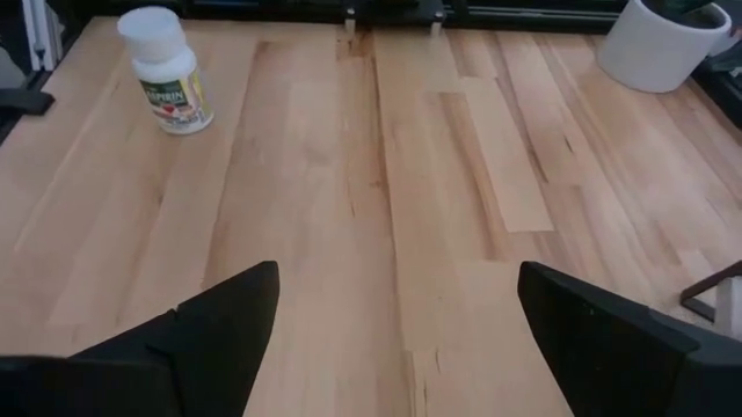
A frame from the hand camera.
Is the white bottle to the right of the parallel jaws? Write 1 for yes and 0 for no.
0
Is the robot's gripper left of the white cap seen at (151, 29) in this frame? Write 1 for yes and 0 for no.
0
